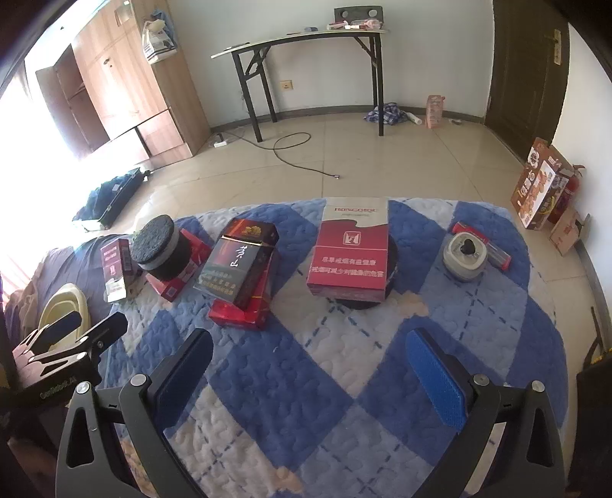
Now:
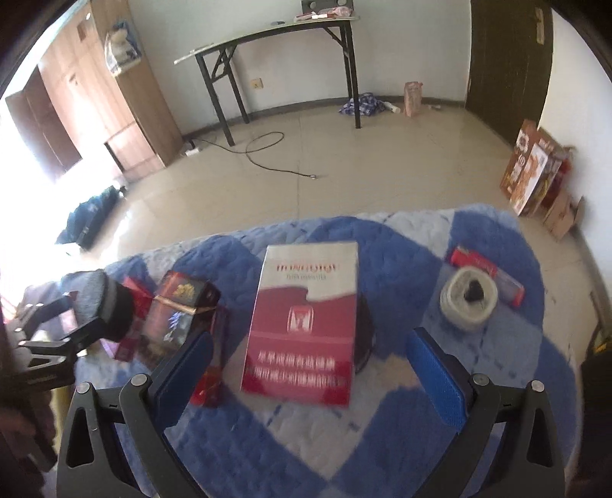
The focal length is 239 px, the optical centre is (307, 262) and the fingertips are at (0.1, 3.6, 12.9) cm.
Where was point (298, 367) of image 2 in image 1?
[351, 265]
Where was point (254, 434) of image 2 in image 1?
[293, 355]
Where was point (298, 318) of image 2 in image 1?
[350, 237]
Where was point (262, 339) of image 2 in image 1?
[326, 249]
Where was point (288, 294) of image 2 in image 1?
[343, 224]
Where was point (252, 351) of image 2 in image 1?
[317, 257]
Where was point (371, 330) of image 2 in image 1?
[396, 257]
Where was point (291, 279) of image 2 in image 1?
[345, 216]
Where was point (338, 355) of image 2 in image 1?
[377, 258]
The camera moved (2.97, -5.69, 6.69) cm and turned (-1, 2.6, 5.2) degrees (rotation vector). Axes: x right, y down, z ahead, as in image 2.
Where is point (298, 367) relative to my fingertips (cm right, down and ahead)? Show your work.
Same point in image 1: (351, 265)
Lens distortion: small
With the camera's turn undone = (351, 265) rotated by (1, -2.6, -5.2) degrees = (340, 257)
Parallax in y = 257 - 367 = -110 px
Pixels from centre = 257 - 262 = -5 px
Depth = (focal length × move down - pixels from centre × move ahead) / parallax = (239 × (-5.69) - (-5) × 6.69) / (-110) = (-1359.91 - (-33.45)) / (-110) = -1326.46 / (-110) = 12.1 cm
Right of the camera ≈ -0.5 cm
Down from the camera ≈ 5.7 cm
From the fingertips = (right, down, depth) - fingertips = (-0.5, 5.7, 12.1) - (0.1, 3.6, 12.9) = (-0.6, 2.1, -0.8) cm
Is that point where the fingertips would close? maybe
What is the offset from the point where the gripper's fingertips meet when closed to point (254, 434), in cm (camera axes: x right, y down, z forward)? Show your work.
Same point in image 1: (293, 355)
Lens distortion: too large to triangulate
Depth ≈ 16.3 cm
Right of the camera ≈ -4.6 cm
Down from the camera ≈ 14.8 cm
From the fingertips = (right, down, depth) - fingertips = (-4.6, 14.8, 16.3) - (0.1, 3.6, 12.9) = (-4.7, 11.2, 3.4) cm
Is that point where the fingertips would close? no
